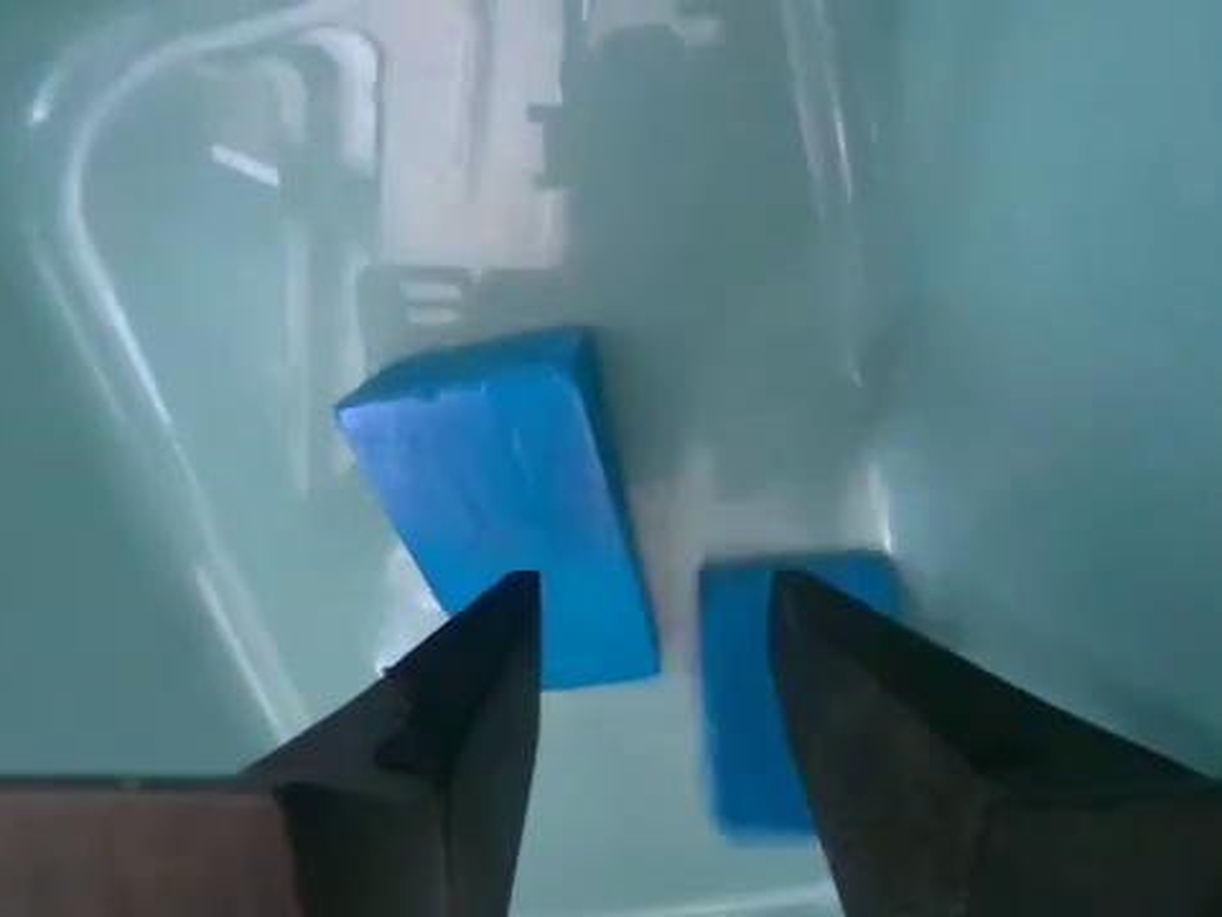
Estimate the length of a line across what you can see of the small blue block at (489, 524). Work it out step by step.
Actual size: about 3.1 cm
Edge pixels: (404, 543), (621, 497)
Size in the image = sqrt((621 - 404)^2 + (543 - 497)^2) = 222 px
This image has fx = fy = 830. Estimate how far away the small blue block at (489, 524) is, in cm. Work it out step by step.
Distance = focal length * actual size / size in the image = 830 * 3.1 / 222 = 11.6 cm
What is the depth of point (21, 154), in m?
0.13
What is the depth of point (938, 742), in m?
0.06
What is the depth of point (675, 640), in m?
0.15
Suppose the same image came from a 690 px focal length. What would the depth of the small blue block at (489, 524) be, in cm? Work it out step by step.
Distance = focal length * actual size / size in the image = 690 * 3.1 / 222 = 9.6 cm
